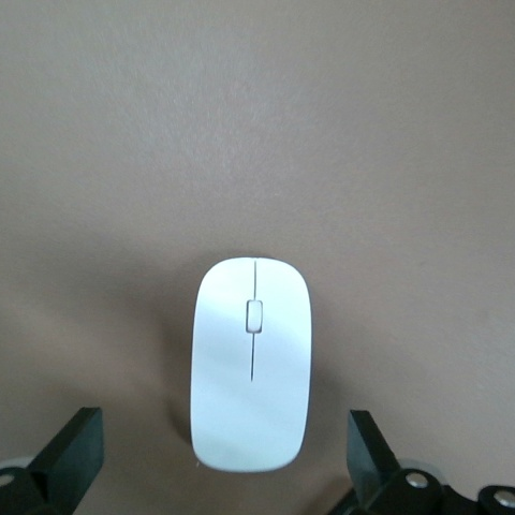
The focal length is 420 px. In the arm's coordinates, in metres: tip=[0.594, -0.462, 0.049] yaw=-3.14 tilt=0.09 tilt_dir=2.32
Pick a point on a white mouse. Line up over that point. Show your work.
White mouse: pixel (251, 364)
Spot straight below the gripper: (226, 377)
Error right in the picture ≈ 0.013 m
Error up in the picture ≈ 0.006 m
Picture right, in the arm's axes = (cos(yaw), sin(yaw)) = (cos(-3.14), sin(-3.14)) = (-1.000, -0.002)
Picture up, in the arm's axes = (-sin(yaw), cos(yaw)) = (0.002, -1.000)
Move = error right * picture right + error up * picture up = 0.013 * (-1.000, -0.002) + 0.006 * (0.002, -1.000) = (-0.013, -0.006) m
New position = tip + move = (0.594, -0.462) + (-0.013, -0.006) = (0.581, -0.468) m
Length of the move = sqrt((-0.013)^2 + (-0.006)^2) = 0.014 m
Lined up before moving (within 0.02 m)? 0.014 < 0.02, so yes
